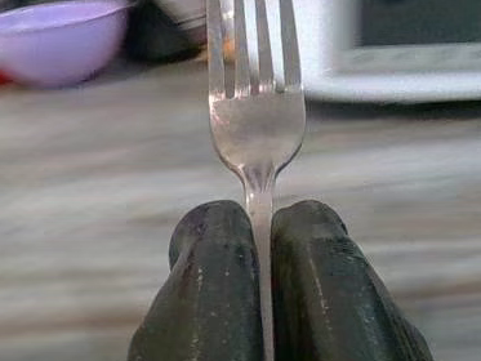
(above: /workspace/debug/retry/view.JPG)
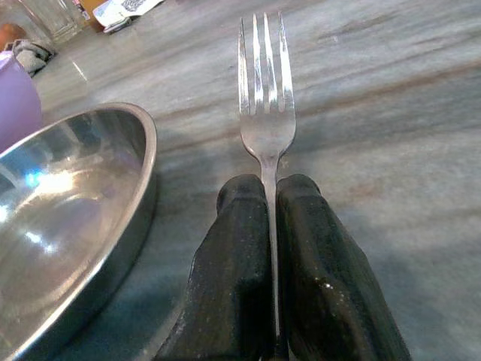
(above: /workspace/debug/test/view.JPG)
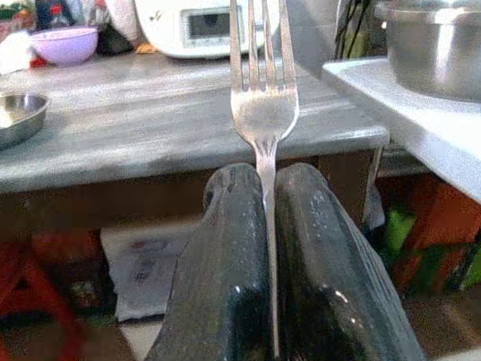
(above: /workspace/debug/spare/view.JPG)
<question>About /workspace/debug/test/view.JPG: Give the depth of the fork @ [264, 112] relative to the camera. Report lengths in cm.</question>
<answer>~14.2 centimeters.</answer>
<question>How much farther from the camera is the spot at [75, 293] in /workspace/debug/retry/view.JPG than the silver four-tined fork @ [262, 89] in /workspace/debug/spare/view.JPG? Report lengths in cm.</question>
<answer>8.5 centimeters.</answer>
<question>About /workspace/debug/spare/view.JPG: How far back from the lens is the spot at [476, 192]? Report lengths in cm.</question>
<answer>~34.4 centimeters.</answer>
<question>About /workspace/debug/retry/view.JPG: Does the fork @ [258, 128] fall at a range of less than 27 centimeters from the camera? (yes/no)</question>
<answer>Yes.</answer>
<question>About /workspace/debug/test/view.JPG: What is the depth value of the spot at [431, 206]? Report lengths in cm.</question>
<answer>~9.1 centimeters.</answer>
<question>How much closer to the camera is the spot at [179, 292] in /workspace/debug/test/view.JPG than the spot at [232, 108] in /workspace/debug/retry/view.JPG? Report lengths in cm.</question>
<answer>2.4 centimeters.</answer>
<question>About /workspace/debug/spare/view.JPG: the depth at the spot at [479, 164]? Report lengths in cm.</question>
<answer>~33.5 centimeters.</answer>
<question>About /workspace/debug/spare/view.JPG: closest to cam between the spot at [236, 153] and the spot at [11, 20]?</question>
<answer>The spot at [236, 153].</answer>
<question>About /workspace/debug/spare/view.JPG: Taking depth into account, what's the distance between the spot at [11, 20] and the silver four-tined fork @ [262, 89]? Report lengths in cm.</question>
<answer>~86.2 centimeters.</answer>
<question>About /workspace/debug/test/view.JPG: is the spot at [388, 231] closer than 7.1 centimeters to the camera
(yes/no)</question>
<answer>No.</answer>
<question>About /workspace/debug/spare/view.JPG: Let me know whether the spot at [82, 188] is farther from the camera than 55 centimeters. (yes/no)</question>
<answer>No.</answer>
